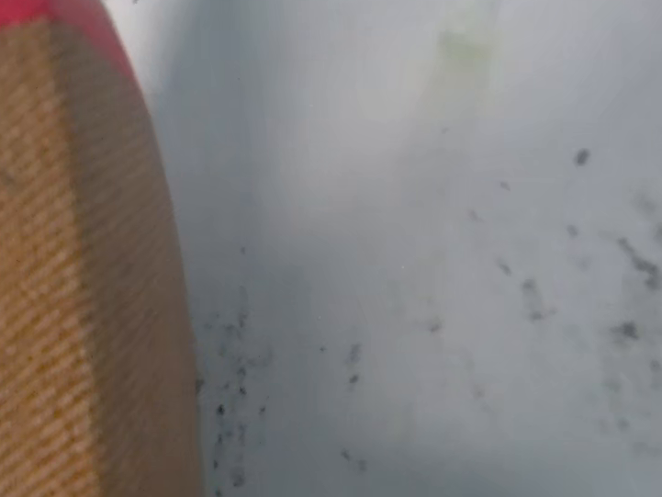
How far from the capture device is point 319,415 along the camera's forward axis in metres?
0.12

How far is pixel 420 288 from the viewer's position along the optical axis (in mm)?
119

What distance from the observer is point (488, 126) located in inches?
4.85

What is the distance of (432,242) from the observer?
0.12 metres

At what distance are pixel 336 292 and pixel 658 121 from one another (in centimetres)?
5.2

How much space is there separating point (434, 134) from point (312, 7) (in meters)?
0.03

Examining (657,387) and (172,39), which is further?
(172,39)

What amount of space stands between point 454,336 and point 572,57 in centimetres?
4.5

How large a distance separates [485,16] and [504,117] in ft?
0.06

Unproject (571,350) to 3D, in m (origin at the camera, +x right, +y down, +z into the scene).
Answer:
(0.036, 0.016, 0.114)

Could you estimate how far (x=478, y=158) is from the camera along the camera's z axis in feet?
0.40

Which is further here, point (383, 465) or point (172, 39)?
point (172, 39)

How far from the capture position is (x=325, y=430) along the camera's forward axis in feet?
0.38

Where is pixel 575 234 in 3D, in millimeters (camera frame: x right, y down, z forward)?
(36, -1, 118)

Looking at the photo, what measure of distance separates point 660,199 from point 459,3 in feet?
0.14

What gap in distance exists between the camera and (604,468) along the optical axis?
11.0cm

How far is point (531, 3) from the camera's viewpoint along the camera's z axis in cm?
12.7

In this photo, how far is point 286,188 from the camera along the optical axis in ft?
0.41

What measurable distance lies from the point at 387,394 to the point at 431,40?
59mm

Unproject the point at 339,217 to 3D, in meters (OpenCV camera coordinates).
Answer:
(0.000, -0.005, 0.123)

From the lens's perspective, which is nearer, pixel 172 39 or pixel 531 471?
pixel 531 471
